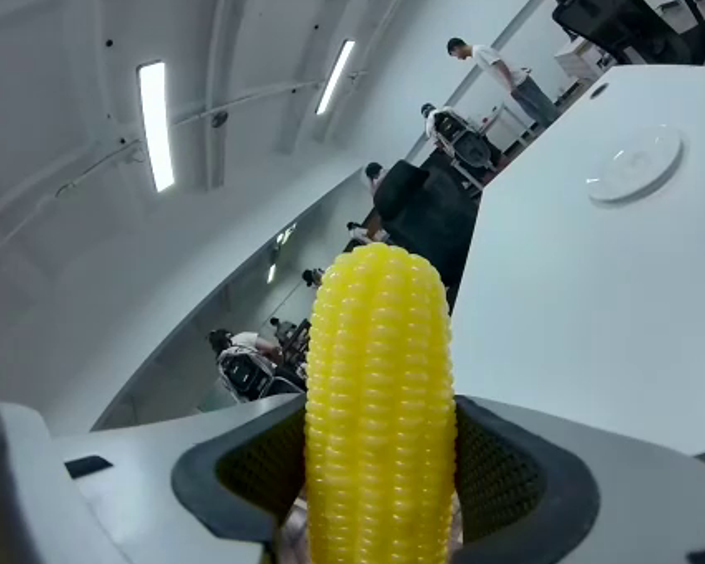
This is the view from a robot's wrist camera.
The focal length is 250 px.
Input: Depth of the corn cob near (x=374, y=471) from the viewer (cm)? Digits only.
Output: 7
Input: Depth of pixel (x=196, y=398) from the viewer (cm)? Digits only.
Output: 457
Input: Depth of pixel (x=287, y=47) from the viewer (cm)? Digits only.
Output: 262
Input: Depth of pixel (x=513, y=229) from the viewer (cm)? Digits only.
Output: 44
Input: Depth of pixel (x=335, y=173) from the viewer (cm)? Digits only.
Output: 498
